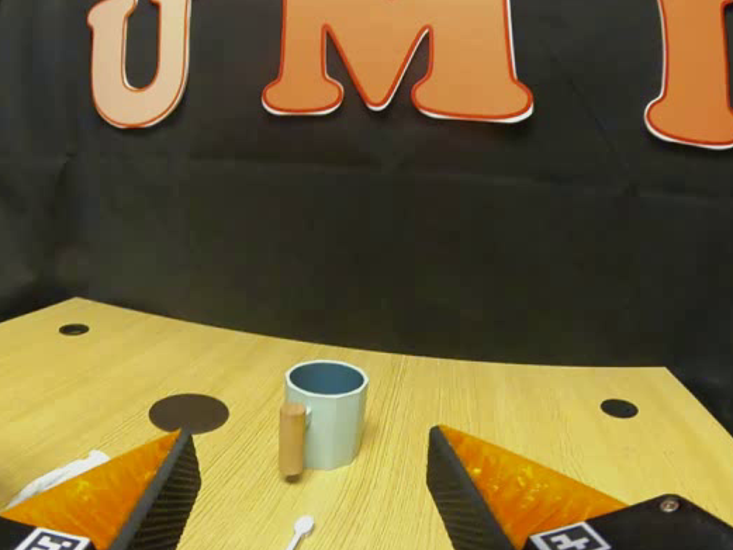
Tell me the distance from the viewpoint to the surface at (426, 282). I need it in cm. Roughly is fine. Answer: Around 62 centimeters.
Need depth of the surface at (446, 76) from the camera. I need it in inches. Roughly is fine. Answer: Around 20 inches.
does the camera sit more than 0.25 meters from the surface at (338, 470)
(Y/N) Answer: Y.
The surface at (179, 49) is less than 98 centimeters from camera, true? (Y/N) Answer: Y.
